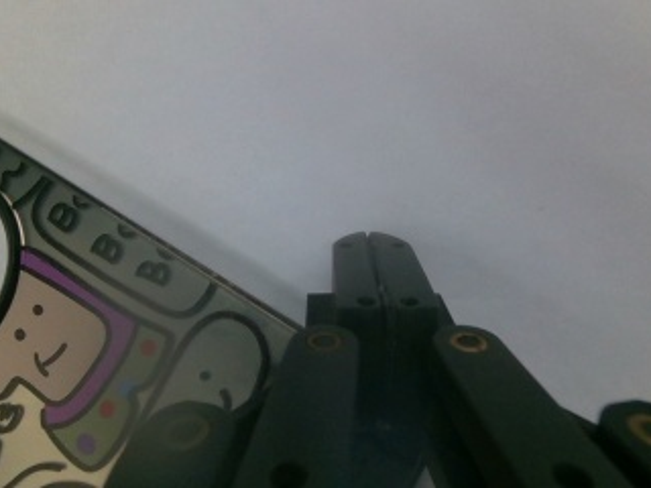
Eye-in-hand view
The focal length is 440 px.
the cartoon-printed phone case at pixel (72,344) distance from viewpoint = 0.094 m
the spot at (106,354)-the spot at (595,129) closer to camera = the spot at (106,354)
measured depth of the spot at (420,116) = 0.120 m
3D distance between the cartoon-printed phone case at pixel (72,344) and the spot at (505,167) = 0.111 m
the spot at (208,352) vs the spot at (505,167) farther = the spot at (505,167)
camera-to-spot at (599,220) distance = 0.109 m
